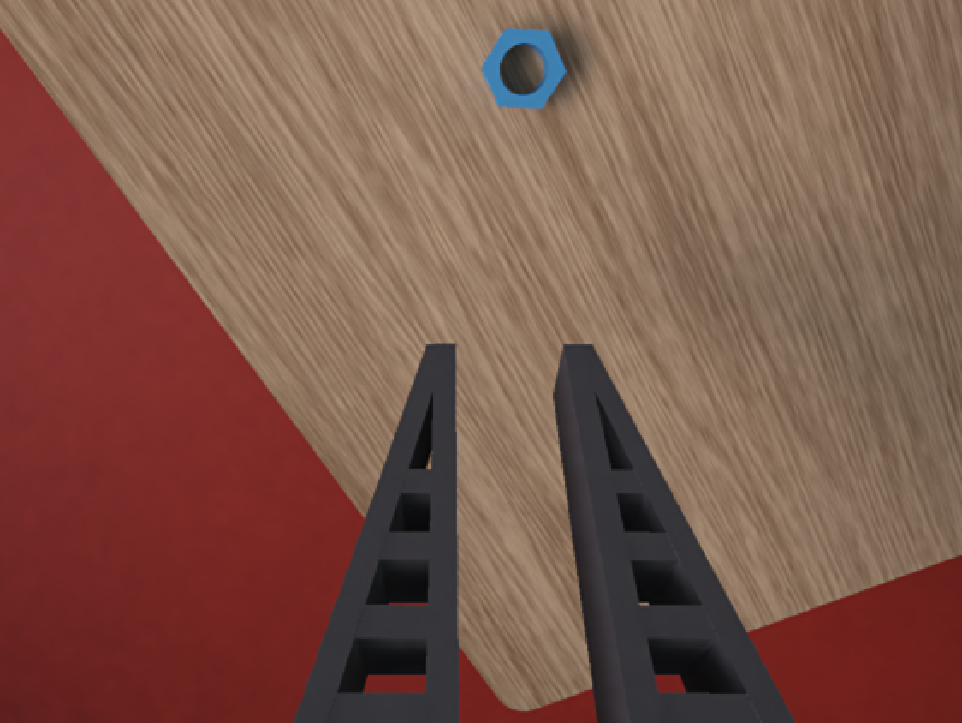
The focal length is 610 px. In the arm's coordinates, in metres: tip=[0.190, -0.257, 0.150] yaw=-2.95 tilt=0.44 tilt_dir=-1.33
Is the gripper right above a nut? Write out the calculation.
Nut: at (548, 65)
Spot straight below the gripper: (489, 244)
Gap right in the image ≈ 0.015 m
Gap up in the image ≈ 0.050 m
Image right, in the arm's axes = (cos(yaw), sin(yaw)) = (cos(-2.95), sin(-2.95)) = (-0.982, -0.190)
Image up, in the arm's axes = (-sin(yaw), cos(yaw)) = (0.190, -0.982)
Move = gap right × image right + gap up × image up = 0.015 × (-0.982, -0.190) + 0.050 × (0.190, -0.982) = (-0.005, -0.052) m
Target = tip + move = (0.190, -0.257) + (-0.005, -0.052) = (0.185, -0.309) m
Distance to move = √((-0.005)² + (-0.052)²) = 0.052 m
Lined up (within 0.02 m)? 0.052 ≥ 0.02, so no
